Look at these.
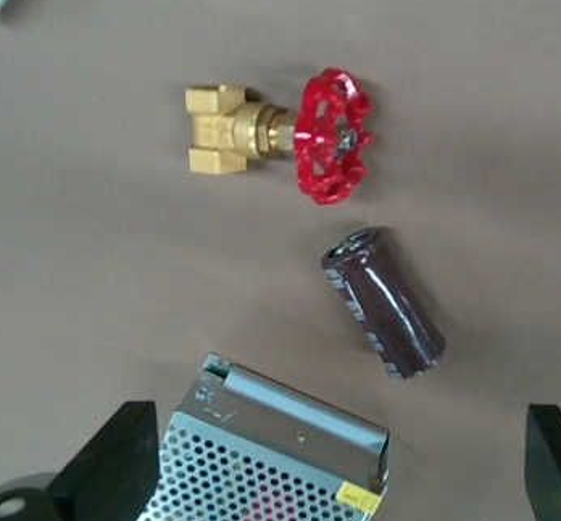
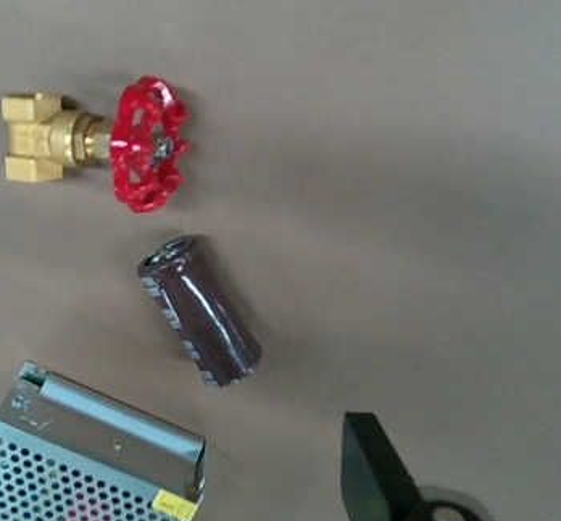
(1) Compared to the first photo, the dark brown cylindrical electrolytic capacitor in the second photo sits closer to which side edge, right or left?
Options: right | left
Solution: left
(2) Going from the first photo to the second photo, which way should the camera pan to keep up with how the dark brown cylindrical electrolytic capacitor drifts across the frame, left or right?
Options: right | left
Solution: left
